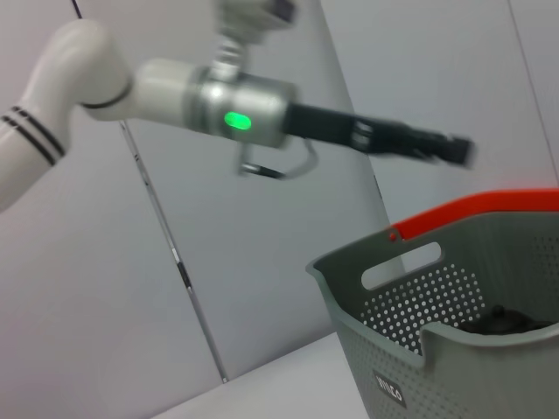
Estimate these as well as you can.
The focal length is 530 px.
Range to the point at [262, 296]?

87.1 centimetres

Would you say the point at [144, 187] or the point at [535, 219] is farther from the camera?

the point at [144, 187]

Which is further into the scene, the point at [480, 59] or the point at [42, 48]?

the point at [42, 48]

